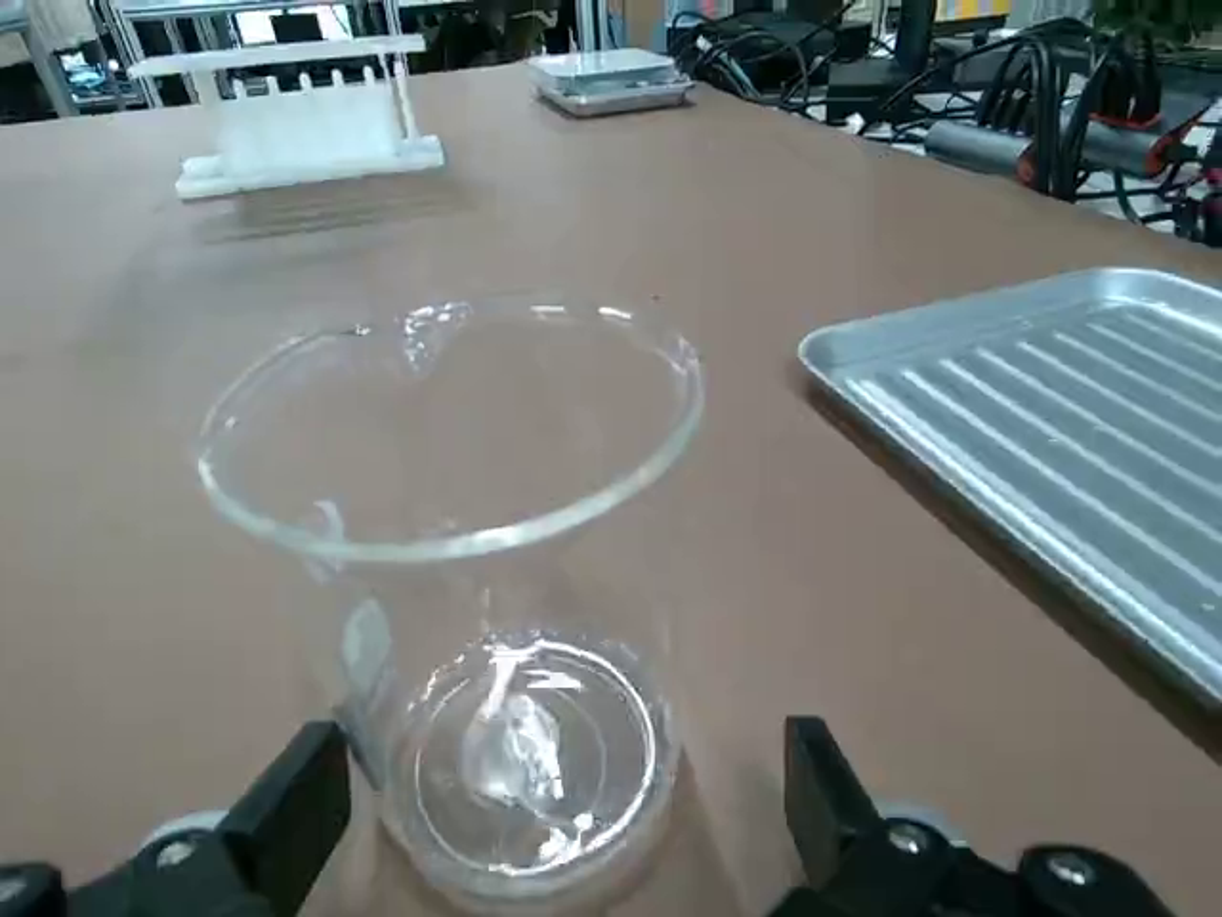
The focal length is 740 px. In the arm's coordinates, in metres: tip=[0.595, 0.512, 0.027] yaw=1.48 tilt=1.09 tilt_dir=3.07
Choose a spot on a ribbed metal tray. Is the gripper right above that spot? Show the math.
Ribbed metal tray: at (1072, 440)
Spot straight below the gripper: (580, 774)
Gap right in the image ≈ 0.172 m
Gap up in the image ≈ 0.120 m
Image right, in the arm's axes = (cos(yaw), sin(yaw)) = (cos(1.48), sin(1.48)) = (0.091, 0.996)
Image up, in the arm's axes = (-sin(yaw), cos(yaw)) = (-0.996, 0.091)
Move = gap right × image right + gap up × image up = 0.172 × (0.091, 0.996) + 0.120 × (-0.996, 0.091) = (-0.104, 0.182) m
Goal = tip + move = (0.595, 0.512) + (-0.104, 0.182) = (0.491, 0.694) m
Length of the move = √((-0.104)² + 0.182²) = 0.210 m
Lined up (within 0.02 m)? 0.210 ≥ 0.02, so no
